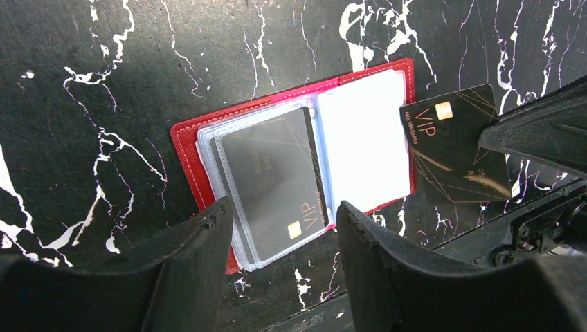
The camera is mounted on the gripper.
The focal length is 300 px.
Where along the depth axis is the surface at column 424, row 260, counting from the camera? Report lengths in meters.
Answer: 0.072
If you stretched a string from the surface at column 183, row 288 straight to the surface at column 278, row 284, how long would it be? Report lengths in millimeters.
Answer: 155
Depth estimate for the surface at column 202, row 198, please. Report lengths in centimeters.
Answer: 17.1
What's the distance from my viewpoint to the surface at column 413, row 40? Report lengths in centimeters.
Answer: 19.6
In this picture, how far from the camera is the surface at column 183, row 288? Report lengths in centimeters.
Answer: 7.9
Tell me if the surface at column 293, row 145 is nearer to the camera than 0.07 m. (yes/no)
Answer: no
